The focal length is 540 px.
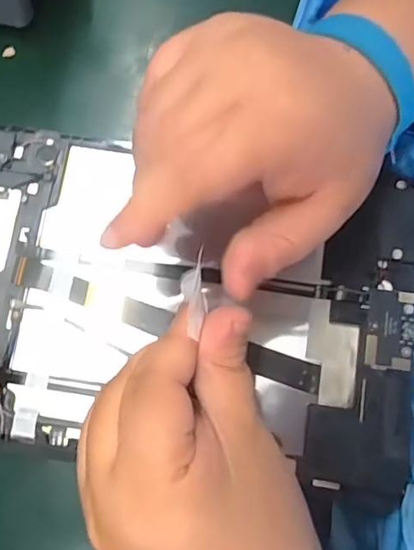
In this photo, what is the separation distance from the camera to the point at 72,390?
238mm

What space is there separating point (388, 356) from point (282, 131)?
4.89 inches

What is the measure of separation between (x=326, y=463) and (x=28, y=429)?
130 millimetres

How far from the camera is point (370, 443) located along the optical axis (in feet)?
0.769

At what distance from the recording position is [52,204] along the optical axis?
261 millimetres

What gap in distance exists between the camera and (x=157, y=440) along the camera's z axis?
156 mm

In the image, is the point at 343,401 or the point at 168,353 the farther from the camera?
the point at 343,401

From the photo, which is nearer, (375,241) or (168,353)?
(168,353)

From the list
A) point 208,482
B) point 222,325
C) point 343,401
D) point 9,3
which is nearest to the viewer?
point 208,482

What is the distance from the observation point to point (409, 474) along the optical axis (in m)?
0.232

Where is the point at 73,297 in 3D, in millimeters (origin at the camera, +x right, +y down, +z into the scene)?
(-62, 11, 250)

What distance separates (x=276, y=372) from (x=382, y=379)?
1.83 inches

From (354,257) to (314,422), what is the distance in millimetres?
78

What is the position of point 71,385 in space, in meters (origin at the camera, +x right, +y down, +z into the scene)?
(-0.061, 0.050, 0.239)

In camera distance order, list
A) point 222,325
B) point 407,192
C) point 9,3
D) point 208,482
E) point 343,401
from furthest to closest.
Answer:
point 9,3
point 407,192
point 343,401
point 222,325
point 208,482

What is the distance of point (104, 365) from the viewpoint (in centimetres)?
24.2

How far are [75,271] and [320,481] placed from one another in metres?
0.145

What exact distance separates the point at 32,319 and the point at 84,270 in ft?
0.108

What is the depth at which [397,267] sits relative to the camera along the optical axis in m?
0.257

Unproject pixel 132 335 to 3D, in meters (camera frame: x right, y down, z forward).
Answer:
(-0.034, 0.028, 0.245)

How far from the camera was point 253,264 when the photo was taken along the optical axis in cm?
18.5

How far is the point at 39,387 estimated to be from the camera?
237 millimetres

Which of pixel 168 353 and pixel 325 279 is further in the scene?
pixel 325 279
